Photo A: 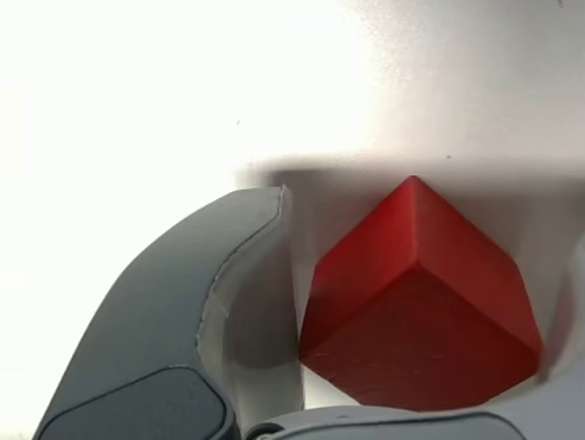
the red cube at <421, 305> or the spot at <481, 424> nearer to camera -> The spot at <481, 424>.
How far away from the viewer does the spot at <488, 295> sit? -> About 0.119 meters.
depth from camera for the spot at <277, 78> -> About 0.136 meters.
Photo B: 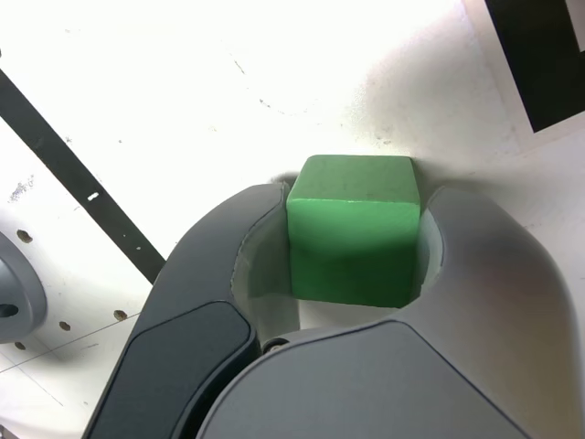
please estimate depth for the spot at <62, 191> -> About 0.179 meters.
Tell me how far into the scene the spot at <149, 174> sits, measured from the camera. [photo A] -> About 0.156 meters.
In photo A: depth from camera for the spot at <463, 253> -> About 0.126 meters.
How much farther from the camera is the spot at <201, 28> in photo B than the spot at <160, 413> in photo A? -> 0.060 meters.
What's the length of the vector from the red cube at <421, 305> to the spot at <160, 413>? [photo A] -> About 0.062 meters.
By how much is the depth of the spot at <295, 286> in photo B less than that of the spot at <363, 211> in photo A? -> 0.033 meters.
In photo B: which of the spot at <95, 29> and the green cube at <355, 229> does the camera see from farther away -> The spot at <95, 29>.
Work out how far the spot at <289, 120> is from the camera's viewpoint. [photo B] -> About 0.137 meters.
